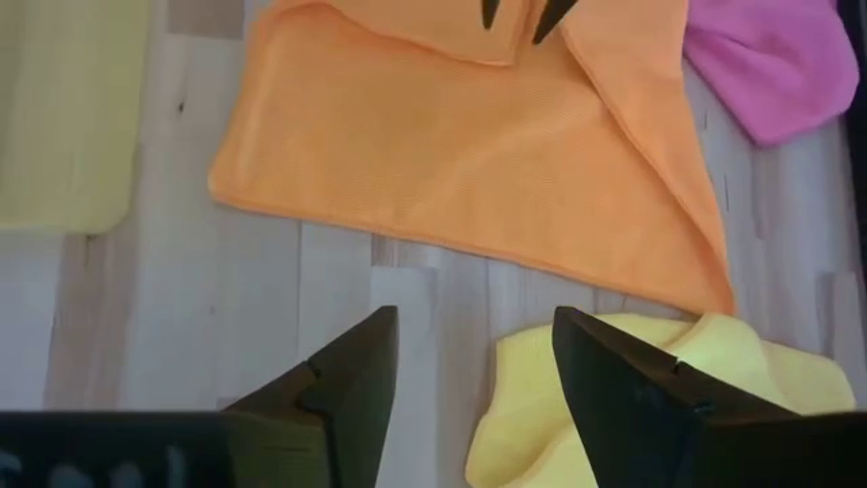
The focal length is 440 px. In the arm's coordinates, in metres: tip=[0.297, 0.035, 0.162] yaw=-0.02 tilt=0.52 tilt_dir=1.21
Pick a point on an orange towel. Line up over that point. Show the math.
Orange towel: at (428, 130)
Spot straight below the gripper: (402, 311)
Error right in the picture: about 0.018 m
Error up in the picture: about 0.123 m
Picture right, in the arm's axes = (cos(yaw), sin(yaw)) = (cos(-0.02), sin(-0.02)) = (1.000, -0.020)
Picture up, in the arm's axes = (-sin(yaw), cos(yaw)) = (0.020, 1.000)
Move = error right * picture right + error up * picture up = 0.018 * (1.000, -0.020) + 0.123 * (0.020, 1.000) = (0.020, 0.123) m
New position = tip + move = (0.297, 0.035) + (0.020, 0.123) = (0.317, 0.158) m
Length of the move = sqrt(0.020^2 + 0.123^2) = 0.125 m
Lined up to begin with (within 0.02 m)? 0.125 >= 0.02, so no
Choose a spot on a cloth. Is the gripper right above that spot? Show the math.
Cloth: at (529, 454)
Spot straight below the gripper: (402, 311)
Error right in the picture: about 0.080 m
Error up in the picture: about -0.089 m
Picture right, in the arm's axes = (cos(yaw), sin(yaw)) = (cos(-0.02), sin(-0.02)) = (1.000, -0.020)
Picture up, in the arm's axes = (-sin(yaw), cos(yaw)) = (0.020, 1.000)
Move = error right * picture right + error up * picture up = 0.080 * (1.000, -0.020) + (-0.089) * (0.020, 1.000) = (0.078, -0.091) m
New position = tip + move = (0.297, 0.035) + (0.078, -0.091) = (0.375, -0.056) m
Length of the move = sqrt(0.078^2 + (-0.091)^2) = 0.120 m
Lined up (within 0.02 m)? 0.120 >= 0.02, so no
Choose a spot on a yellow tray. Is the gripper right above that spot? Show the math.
Yellow tray: at (73, 42)
Spot straight below the gripper: (402, 311)
Error right in the picture: about -0.202 m
Error up in the picture: about 0.162 m
Picture right, in the arm's axes = (cos(yaw), sin(yaw)) = (cos(-0.02), sin(-0.02)) = (1.000, -0.020)
Picture up, in the arm's axes = (-sin(yaw), cos(yaw)) = (0.020, 1.000)
Move = error right * picture right + error up * picture up = -0.202 * (1.000, -0.020) + 0.162 * (0.020, 1.000) = (-0.199, 0.166) m
New position = tip + move = (0.297, 0.035) + (-0.199, 0.166) = (0.098, 0.201) m
Length of the move = sqrt((-0.199)^2 + 0.166^2) = 0.259 m
Lined up (within 0.02 m)? 0.259 >= 0.02, so no
